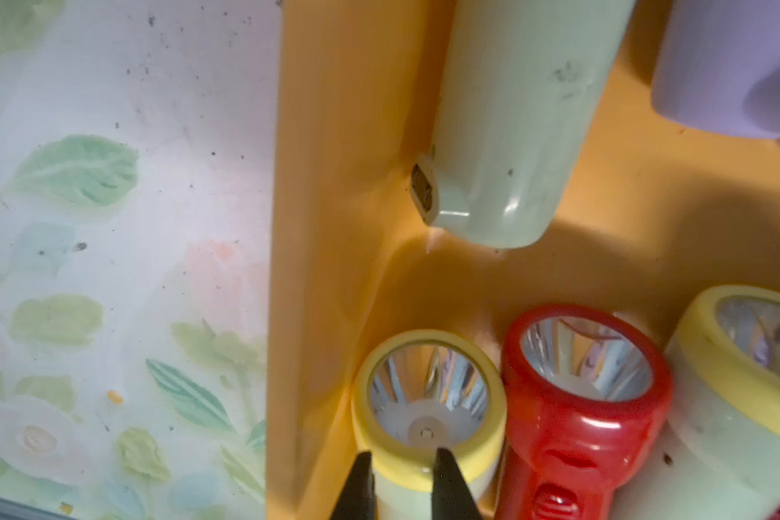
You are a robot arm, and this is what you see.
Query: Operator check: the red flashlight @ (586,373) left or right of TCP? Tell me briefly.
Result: Horizontally, the red flashlight @ (586,373) is offset from the gripper to the right.
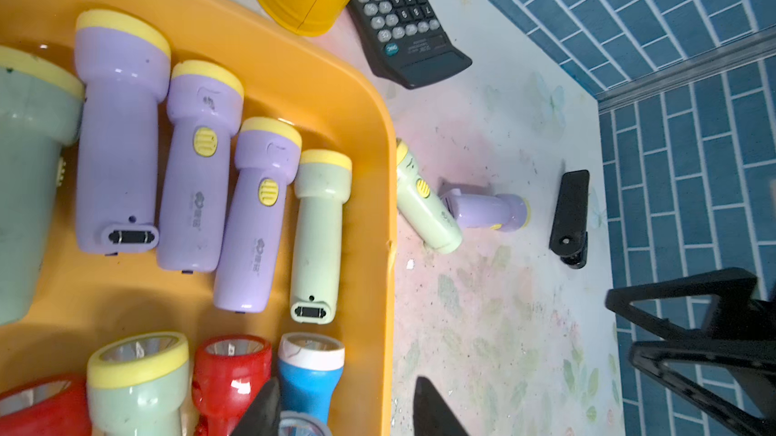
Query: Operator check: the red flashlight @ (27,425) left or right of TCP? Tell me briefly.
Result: Horizontally, the red flashlight @ (27,425) is offset from the gripper to the left.
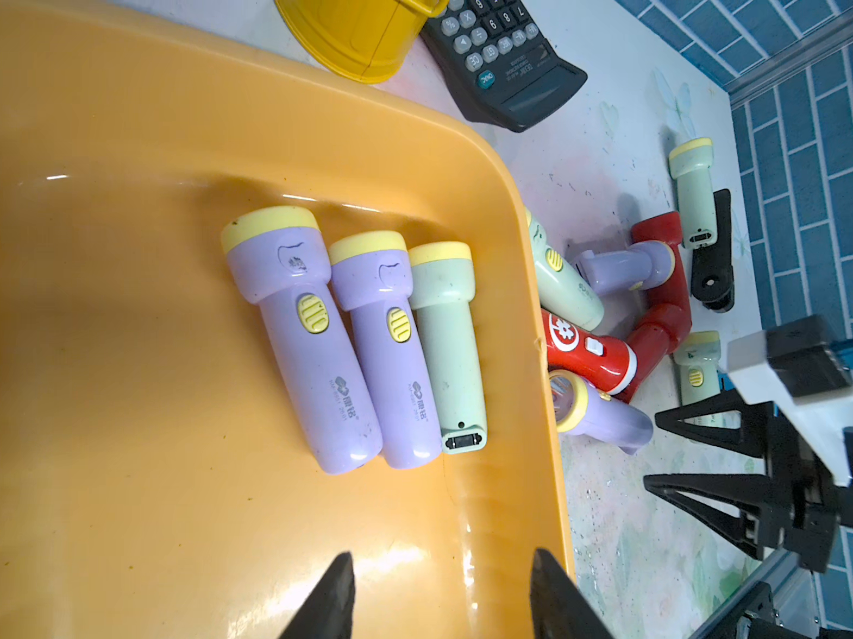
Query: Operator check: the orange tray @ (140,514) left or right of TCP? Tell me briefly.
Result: Horizontally, the orange tray @ (140,514) is offset from the gripper to the left.
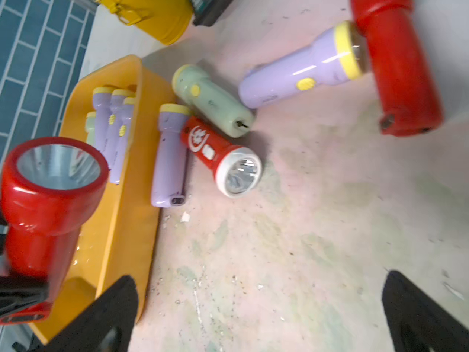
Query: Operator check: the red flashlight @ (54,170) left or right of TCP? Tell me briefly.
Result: Horizontally, the red flashlight @ (54,170) is offset from the gripper to the left.
